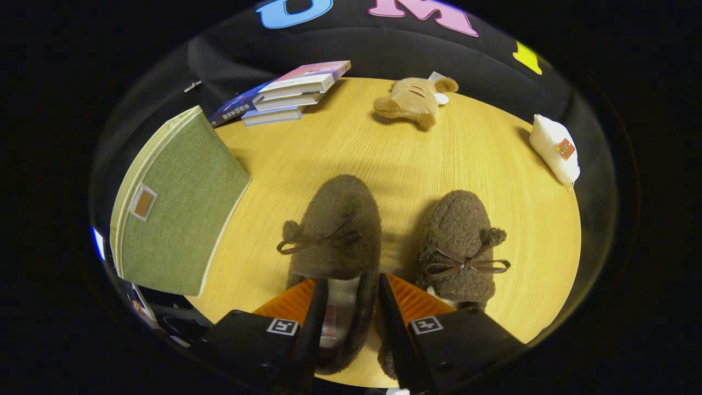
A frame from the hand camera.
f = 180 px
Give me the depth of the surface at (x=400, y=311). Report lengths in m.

The camera is 0.083 m from the surface at (x=400, y=311).

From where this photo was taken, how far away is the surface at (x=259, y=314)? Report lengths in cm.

About 7.2 cm from the camera.

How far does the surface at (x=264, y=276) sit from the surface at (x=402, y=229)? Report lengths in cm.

19.2 cm

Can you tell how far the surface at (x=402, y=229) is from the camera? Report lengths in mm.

Depth: 210 mm.

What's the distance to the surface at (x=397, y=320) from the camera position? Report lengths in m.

Estimated at 0.074 m.

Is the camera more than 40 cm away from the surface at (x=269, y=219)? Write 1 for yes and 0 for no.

0

